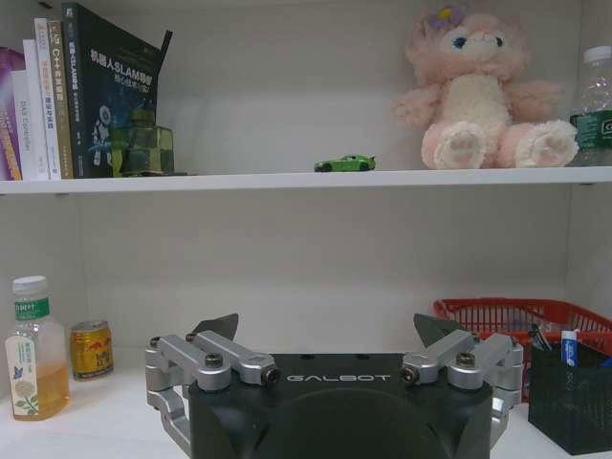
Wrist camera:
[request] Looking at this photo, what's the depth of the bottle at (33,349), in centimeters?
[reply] About 52.6 cm.
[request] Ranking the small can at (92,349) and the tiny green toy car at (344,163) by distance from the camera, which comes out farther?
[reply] The small can.
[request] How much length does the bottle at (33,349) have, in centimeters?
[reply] About 20.8 cm.
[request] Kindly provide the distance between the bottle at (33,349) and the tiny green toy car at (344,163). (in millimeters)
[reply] About 505 mm.
